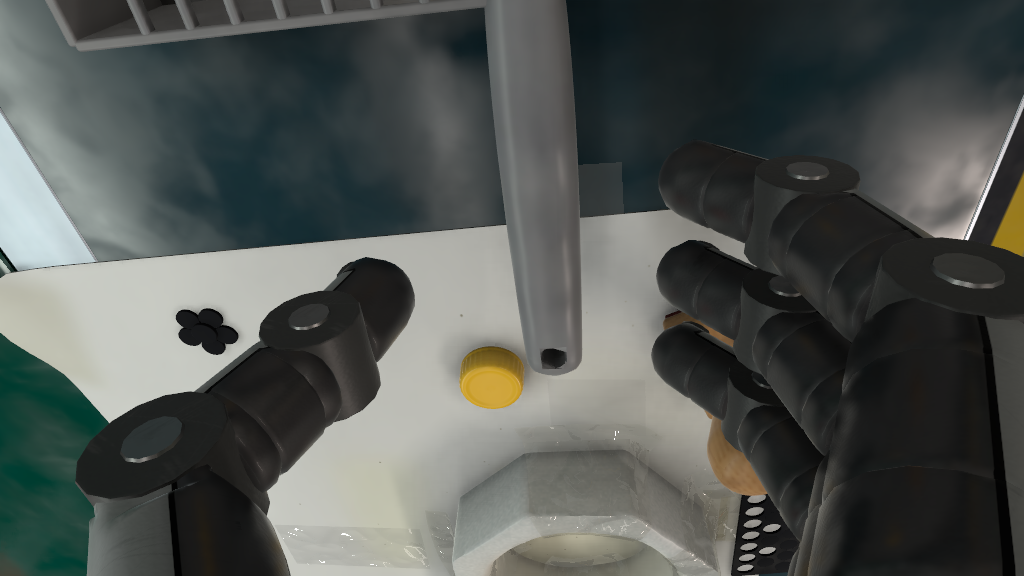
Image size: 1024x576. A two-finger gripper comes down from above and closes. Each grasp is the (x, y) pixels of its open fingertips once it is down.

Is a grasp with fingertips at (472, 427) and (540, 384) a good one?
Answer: No

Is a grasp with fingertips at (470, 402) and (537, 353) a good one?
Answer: Yes

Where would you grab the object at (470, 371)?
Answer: [[439, 367], [545, 375]]

